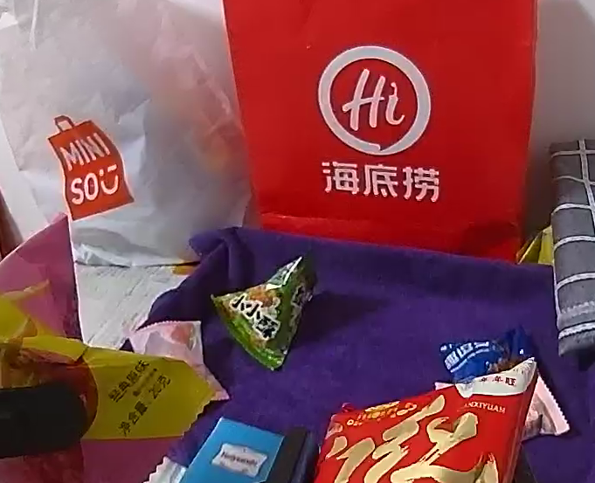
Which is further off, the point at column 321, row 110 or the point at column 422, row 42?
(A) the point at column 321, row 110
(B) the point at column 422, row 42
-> A
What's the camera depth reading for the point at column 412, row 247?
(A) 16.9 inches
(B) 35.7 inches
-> A
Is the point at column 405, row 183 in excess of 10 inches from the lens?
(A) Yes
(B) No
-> A
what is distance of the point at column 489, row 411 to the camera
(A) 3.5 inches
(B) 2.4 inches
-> A
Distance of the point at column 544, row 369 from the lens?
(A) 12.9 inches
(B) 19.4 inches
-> A
